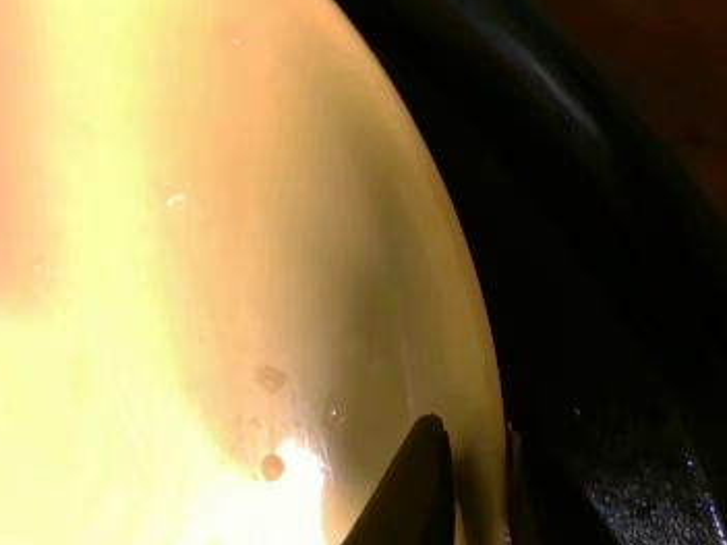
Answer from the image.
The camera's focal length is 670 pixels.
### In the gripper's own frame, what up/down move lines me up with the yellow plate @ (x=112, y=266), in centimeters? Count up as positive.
2.1

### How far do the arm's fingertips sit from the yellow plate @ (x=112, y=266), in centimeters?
6.1

